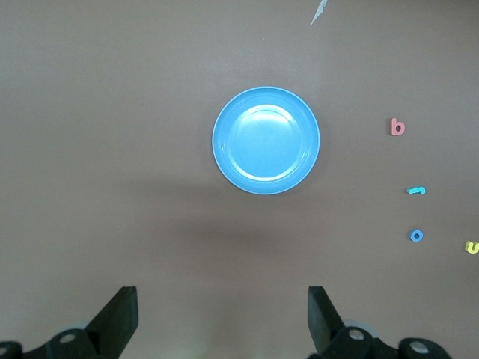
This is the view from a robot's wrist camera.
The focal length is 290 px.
Give your best guess for how wide the blue plate at (265, 141) is.
a) 4.5 inches
b) 7.8 inches
c) 23.5 inches
d) 13.6 inches
b
How far off is the blue plate at (265, 141) from whoever took this picture?
a) 21.6 inches
b) 46.4 inches
a
